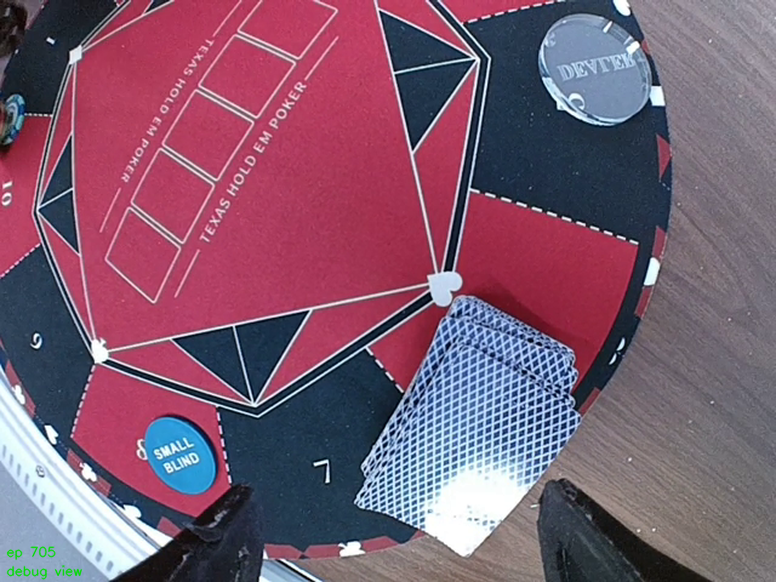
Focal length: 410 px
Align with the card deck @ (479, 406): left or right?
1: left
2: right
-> 2
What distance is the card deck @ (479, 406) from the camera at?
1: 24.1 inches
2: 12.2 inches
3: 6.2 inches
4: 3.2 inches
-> 3
